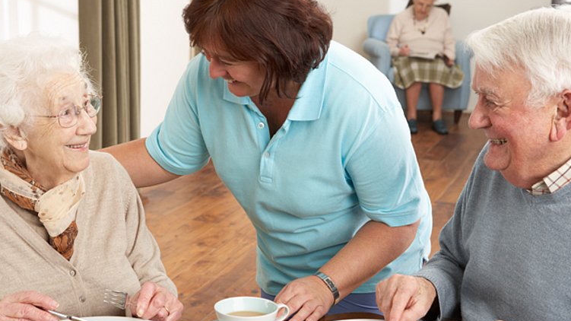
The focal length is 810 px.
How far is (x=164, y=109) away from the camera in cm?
603

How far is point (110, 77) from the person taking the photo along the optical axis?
481 cm

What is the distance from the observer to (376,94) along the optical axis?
1723 millimetres

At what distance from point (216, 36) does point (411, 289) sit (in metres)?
0.61

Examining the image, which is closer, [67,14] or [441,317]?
[441,317]

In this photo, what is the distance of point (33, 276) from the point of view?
1.57 metres

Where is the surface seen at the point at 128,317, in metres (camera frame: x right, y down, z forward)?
(-0.30, 0.30, 1.53)

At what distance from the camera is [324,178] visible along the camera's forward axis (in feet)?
5.76

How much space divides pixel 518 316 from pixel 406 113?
664 cm

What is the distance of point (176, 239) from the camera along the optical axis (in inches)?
166

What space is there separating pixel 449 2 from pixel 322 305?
7.36 metres

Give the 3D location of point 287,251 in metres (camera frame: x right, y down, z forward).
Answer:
(0.01, 0.21, 1.89)

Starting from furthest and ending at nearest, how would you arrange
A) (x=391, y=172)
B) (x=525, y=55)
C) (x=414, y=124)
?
(x=414, y=124)
(x=391, y=172)
(x=525, y=55)

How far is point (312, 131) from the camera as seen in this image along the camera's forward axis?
1726 mm

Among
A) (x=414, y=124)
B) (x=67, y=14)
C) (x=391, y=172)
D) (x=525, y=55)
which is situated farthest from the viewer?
(x=414, y=124)

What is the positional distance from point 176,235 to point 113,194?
259cm

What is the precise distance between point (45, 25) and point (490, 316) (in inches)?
153

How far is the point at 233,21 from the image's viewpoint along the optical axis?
1.55 m

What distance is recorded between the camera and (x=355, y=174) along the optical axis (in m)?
1.73

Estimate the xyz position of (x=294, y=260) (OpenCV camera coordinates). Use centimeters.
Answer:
(2, 24, 191)

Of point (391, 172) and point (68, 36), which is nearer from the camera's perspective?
point (391, 172)

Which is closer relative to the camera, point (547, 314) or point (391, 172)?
point (547, 314)

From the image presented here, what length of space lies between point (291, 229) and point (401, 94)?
620 cm
